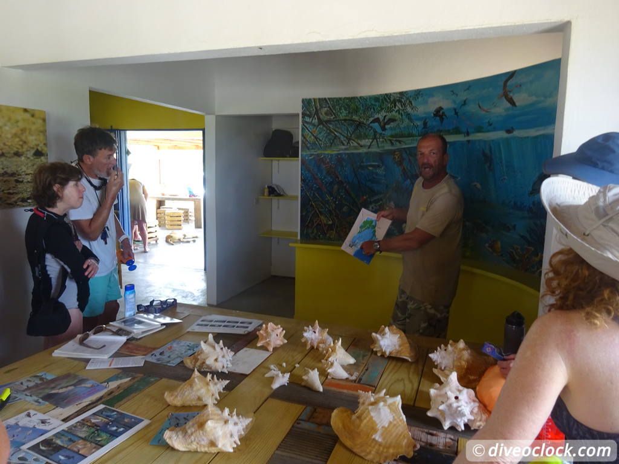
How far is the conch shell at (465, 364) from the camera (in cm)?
164.5
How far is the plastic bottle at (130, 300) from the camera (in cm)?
255.1
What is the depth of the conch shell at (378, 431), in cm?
121.9
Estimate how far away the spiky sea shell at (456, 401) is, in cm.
136.2
